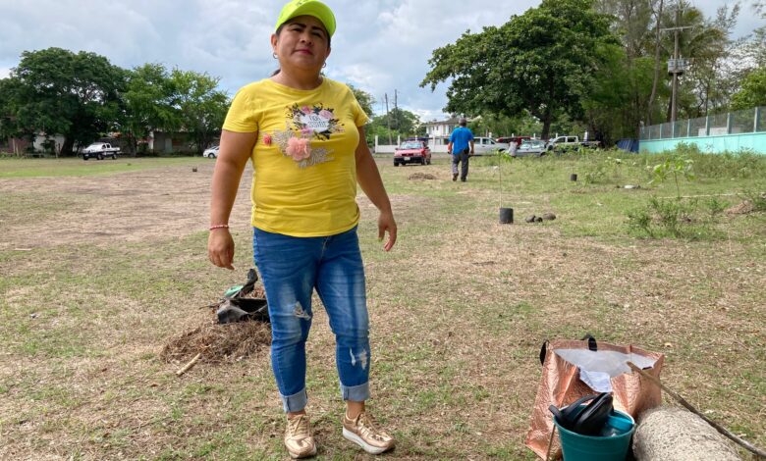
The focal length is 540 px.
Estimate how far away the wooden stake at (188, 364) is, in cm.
316.5
